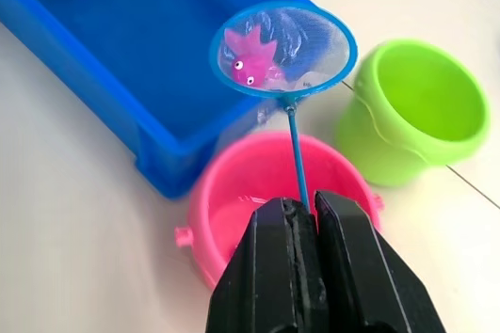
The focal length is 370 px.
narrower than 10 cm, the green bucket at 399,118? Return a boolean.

False

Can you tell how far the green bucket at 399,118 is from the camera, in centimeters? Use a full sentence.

In camera coordinates, the green bucket at 399,118 has a depth of 27.6 cm.

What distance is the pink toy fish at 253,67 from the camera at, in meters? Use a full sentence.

The pink toy fish at 253,67 sits 0.189 m from the camera.

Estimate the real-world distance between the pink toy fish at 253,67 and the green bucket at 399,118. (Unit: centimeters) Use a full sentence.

The distance of the pink toy fish at 253,67 from the green bucket at 399,118 is about 13.6 cm.

